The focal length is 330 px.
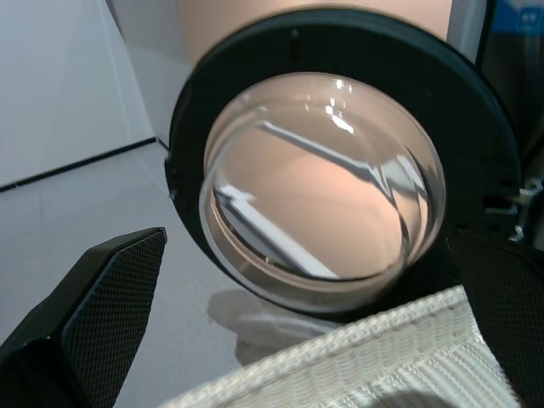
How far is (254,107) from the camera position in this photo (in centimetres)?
34.1

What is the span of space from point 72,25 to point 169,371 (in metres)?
1.332

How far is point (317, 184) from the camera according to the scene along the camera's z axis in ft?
1.187

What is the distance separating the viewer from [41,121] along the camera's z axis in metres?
1.408

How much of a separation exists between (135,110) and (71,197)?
0.510 meters

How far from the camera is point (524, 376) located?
74mm

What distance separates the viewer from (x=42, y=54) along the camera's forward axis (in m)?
1.293

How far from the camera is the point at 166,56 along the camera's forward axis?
1041 mm

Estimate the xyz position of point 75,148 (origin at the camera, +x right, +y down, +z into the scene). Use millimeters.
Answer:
(-902, -266, 1540)

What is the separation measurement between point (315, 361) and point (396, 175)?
0.613 ft

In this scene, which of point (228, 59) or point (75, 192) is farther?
point (75, 192)

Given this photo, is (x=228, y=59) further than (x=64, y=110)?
No

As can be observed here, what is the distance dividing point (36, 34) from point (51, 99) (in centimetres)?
24.3

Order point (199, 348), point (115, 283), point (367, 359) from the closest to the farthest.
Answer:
1. point (115, 283)
2. point (367, 359)
3. point (199, 348)

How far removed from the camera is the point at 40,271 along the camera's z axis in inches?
39.43

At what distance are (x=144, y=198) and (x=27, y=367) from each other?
4.253 ft

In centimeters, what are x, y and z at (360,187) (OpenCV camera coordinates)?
(9.3, -1.9, 34.4)

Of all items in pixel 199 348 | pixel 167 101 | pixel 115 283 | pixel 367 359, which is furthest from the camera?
pixel 167 101

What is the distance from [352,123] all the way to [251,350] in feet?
1.839

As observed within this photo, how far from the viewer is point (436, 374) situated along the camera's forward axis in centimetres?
32.1

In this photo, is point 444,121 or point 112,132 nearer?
point 444,121

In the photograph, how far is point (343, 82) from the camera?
302mm

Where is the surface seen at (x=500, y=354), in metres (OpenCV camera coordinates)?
(0.056, 0.037, 0.081)
